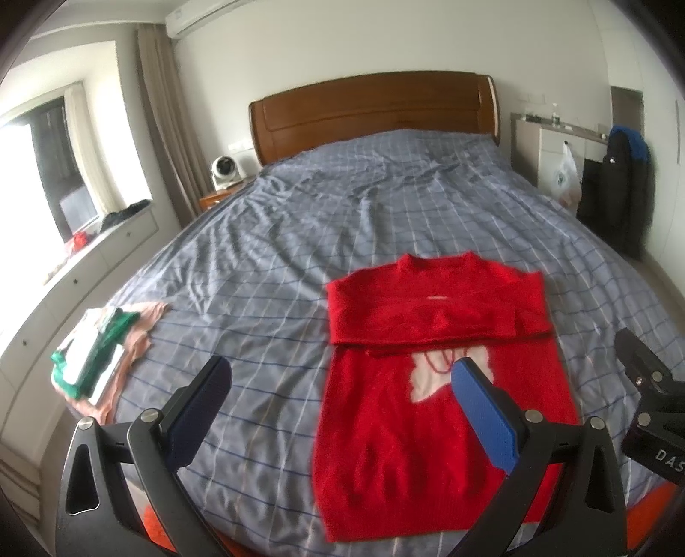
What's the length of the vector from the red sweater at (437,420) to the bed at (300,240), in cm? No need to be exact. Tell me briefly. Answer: Best guess: 57 centimetres.
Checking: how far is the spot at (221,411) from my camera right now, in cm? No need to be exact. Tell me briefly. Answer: 33 centimetres from the camera.
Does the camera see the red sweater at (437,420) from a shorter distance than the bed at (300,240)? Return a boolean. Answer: true
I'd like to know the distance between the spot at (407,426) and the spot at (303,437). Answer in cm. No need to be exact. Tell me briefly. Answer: About 13 centimetres.
